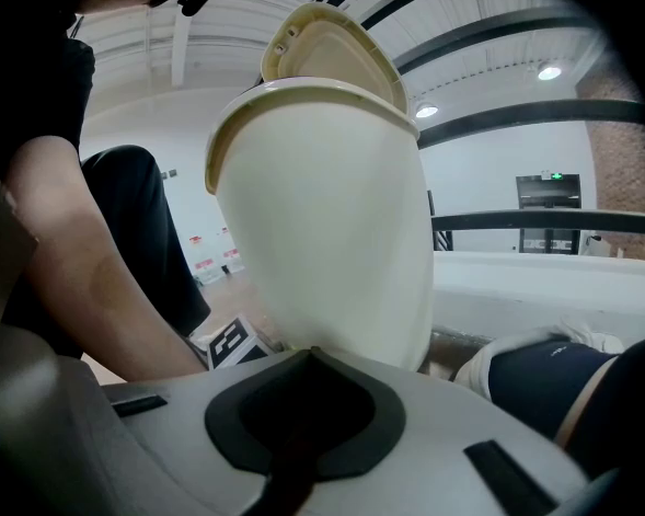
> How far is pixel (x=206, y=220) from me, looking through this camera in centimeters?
175.1 cm
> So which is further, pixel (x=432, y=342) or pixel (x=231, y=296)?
Pixel (x=231, y=296)
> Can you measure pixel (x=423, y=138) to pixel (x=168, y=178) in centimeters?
252.0 cm
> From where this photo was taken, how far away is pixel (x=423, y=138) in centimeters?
26.1 cm
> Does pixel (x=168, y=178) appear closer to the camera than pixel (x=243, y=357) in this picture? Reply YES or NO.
NO
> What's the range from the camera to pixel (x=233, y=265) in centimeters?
189.0 cm
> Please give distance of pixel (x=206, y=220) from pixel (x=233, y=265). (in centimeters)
66.4 cm
